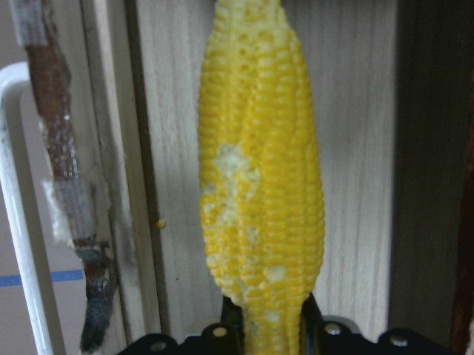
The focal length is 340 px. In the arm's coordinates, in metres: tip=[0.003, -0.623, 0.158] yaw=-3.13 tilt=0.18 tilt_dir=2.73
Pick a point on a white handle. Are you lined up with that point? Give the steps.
White handle: at (15, 174)
Where the gripper would land: (265, 301)
Offset right in the image ≈ -0.104 m
Offset up in the image ≈ 0.063 m
Image right, in the arm's axes = (cos(yaw), sin(yaw)) = (cos(-3.13), sin(-3.13)) = (-1.000, -0.012)
Image up, in the arm's axes = (-sin(yaw), cos(yaw)) = (0.012, -1.000)
Move = offset right * image right + offset up * image up = -0.104 * (-1.000, -0.012) + 0.063 * (0.012, -1.000) = (0.105, -0.062) m
Goal = tip + move = (0.003, -0.623) + (0.105, -0.062) = (0.108, -0.685) m
Distance to move = sqrt(0.105^2 + (-0.062)^2) = 0.122 m
Lined up (within 0.02 m)? 0.122 >= 0.02, so no
